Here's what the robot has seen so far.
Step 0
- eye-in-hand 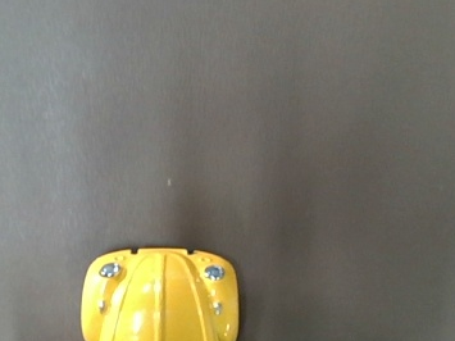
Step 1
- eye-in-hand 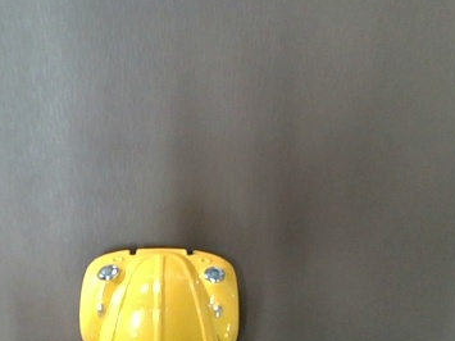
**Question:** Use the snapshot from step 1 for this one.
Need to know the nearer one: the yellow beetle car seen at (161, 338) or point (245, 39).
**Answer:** yellow beetle car seen at (161, 338)

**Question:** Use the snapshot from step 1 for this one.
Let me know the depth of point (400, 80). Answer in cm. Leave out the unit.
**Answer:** 15.9

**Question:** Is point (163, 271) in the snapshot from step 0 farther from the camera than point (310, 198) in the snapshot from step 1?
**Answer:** No

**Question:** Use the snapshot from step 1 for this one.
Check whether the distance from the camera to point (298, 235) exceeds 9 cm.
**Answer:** Yes

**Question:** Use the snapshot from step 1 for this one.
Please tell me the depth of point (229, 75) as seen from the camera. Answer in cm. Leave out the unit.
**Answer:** 15.3

